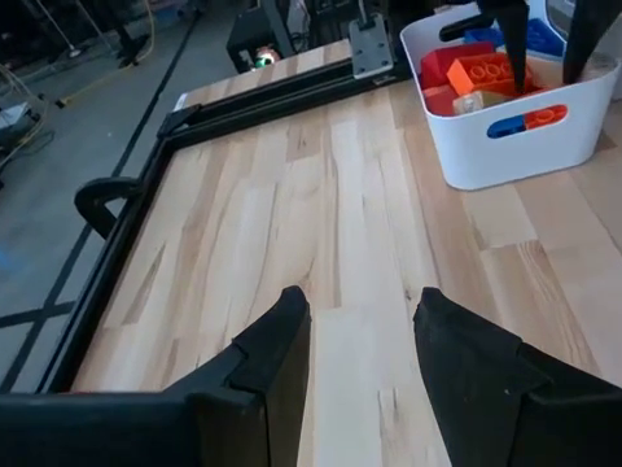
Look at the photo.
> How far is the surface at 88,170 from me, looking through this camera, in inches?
110.4in
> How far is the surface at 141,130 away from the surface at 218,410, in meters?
3.211m
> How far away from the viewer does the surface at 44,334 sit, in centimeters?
180.1cm
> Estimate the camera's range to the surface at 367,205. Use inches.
15.6in
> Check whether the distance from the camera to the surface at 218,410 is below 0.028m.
nope
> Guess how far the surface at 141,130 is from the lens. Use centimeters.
294.2cm
